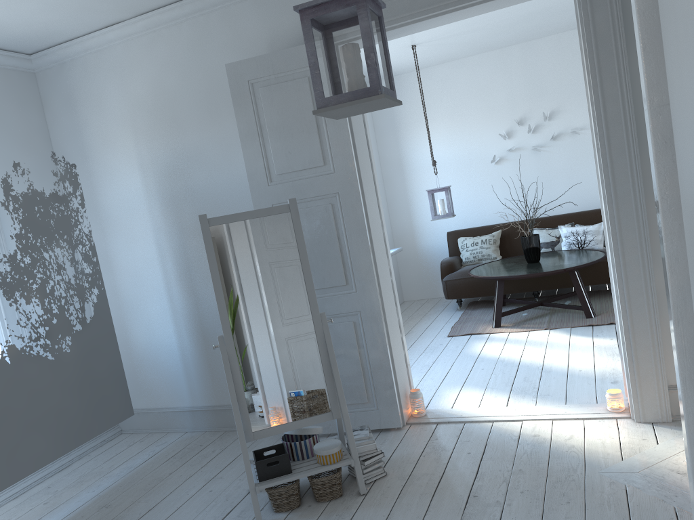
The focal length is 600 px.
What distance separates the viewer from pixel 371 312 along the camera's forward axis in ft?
11.8

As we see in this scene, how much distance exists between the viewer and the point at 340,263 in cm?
358

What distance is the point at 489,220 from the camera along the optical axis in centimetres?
725

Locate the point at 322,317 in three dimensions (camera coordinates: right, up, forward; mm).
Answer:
(-126, -235, 3049)

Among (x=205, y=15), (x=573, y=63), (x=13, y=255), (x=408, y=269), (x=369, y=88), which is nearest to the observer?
(x=369, y=88)

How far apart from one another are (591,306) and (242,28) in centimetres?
377

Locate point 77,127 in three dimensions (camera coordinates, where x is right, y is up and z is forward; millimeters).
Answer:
(-1909, 1017, 4259)

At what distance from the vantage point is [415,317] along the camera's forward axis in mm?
6729

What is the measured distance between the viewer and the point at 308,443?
3.07 meters

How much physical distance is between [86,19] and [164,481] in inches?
112

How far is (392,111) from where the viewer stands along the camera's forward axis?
7448 millimetres

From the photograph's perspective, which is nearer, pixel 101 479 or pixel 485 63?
pixel 101 479

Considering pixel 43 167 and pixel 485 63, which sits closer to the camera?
pixel 43 167

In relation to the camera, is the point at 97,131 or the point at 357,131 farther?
the point at 97,131

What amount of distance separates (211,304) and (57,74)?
77.4 inches

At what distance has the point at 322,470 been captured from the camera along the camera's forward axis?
293 cm

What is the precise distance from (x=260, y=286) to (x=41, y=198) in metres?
1.61

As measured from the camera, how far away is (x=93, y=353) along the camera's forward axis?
12.5ft

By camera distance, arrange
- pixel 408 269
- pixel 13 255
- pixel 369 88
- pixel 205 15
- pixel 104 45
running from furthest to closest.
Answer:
pixel 408 269
pixel 104 45
pixel 205 15
pixel 13 255
pixel 369 88

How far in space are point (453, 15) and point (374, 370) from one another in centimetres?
207

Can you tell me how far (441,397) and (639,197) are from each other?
1.84 meters

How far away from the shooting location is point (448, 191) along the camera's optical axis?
20.0ft

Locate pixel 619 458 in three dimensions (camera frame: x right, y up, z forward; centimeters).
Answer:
(130, -89, 286)
